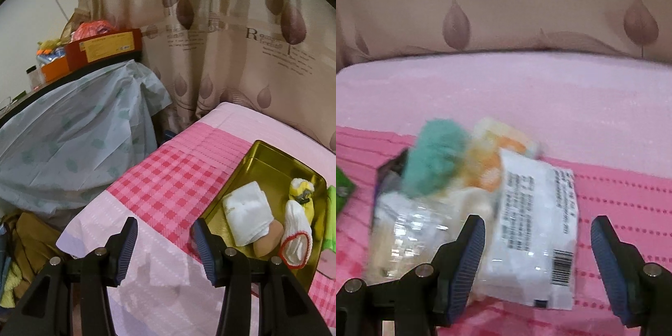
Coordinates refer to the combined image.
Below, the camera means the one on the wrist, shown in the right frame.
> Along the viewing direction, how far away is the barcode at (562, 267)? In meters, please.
0.144 m
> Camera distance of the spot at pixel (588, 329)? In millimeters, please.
128 mm
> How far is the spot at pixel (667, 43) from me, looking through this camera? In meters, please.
0.260 m
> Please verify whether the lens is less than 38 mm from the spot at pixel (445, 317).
nope
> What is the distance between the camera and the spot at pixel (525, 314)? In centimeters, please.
14.3 cm
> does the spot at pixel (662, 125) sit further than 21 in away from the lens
nope
